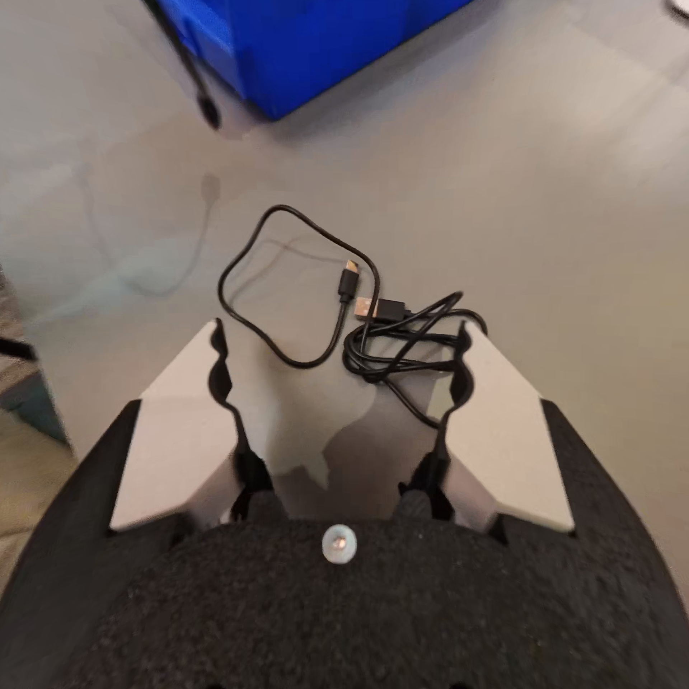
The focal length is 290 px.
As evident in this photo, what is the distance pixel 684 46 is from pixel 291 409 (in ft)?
1.307

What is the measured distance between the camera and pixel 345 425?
153mm

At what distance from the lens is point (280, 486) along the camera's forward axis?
0.476 feet

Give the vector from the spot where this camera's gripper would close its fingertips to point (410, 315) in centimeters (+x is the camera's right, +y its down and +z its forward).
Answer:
(3.8, -0.1, 1.1)

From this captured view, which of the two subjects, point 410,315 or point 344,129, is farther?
point 344,129

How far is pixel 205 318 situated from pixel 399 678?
176 mm

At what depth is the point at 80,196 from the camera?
208 millimetres

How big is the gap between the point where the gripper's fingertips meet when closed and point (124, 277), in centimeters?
14.7

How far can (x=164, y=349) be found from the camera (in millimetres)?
170

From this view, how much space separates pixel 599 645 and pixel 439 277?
0.526 feet

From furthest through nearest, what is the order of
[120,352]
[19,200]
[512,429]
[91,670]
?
1. [19,200]
2. [120,352]
3. [512,429]
4. [91,670]

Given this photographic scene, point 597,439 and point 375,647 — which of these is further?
point 597,439

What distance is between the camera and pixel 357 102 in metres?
0.223

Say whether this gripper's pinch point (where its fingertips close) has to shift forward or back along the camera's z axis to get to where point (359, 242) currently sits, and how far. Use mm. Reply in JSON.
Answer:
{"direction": "forward", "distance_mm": 34}

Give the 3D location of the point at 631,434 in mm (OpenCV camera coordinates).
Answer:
(144, 45, 145)

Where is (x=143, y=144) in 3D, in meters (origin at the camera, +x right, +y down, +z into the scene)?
(-0.154, -0.153, 0.221)

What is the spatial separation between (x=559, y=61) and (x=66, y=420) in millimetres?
419

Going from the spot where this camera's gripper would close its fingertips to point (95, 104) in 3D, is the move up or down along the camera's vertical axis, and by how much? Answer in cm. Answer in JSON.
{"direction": "up", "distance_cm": 18.2}

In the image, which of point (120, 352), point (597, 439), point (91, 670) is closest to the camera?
point (91, 670)

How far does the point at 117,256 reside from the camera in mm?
191

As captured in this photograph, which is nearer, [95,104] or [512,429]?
[512,429]

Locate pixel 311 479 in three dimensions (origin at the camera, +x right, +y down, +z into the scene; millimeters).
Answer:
(-17, 68, 146)

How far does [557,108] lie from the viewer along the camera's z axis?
0.693 feet

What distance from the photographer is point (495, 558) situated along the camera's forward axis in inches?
1.87

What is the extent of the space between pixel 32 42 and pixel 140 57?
11.5 cm

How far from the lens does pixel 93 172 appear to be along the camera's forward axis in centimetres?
21.4

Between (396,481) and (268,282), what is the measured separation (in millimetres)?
135
